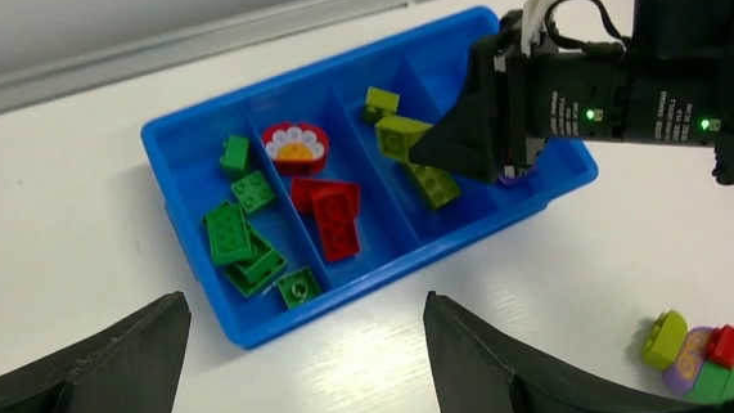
If the purple brick at x=680, y=376 is tapped gently on its right side as the camera sees it, so it shifts a bit, are the green brick at x=381, y=102 and the purple brick at x=680, y=376 further apart or closer together afterwards? Answer: closer together
Project the centers of the purple brick at x=680, y=376 and the green brick at x=381, y=102 onto the image's horizontal axis. Which end of the resulting interval, right or left, comes from the purple brick at x=680, y=376? Answer: right
Scanning this photo from bottom to top, which do you reach first, the purple brick at x=680, y=376 or the green brick at x=381, y=102? Answer: the purple brick
